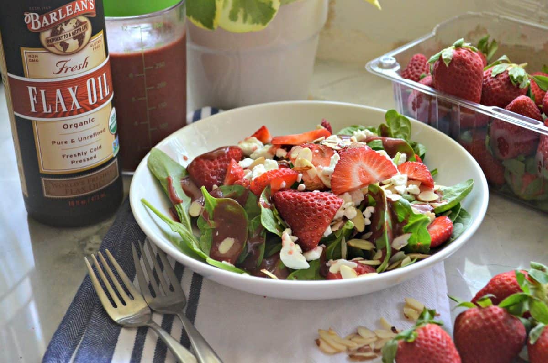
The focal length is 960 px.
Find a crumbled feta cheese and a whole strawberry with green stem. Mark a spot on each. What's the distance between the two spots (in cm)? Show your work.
Crumbled feta cheese: pixel (292, 252), depth ~ 57.4 cm
Whole strawberry with green stem: pixel (458, 71), depth ~ 66.5 cm
Difference in the image plane ~ 16.7 cm
Depth difference = 66.5 - 57.4 = 9.1 cm
Straight-line distance = sqrt(difference in the image plane**2 + depth difference**2) = sqrt(16.7**2 + 9.1**2) = 19.0 cm
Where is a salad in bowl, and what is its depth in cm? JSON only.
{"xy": [312, 202], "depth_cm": 58.4}
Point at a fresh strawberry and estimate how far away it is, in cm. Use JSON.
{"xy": [307, 213], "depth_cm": 58.3}
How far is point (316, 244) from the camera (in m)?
0.580
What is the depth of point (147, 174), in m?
0.650
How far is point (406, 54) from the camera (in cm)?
76.0
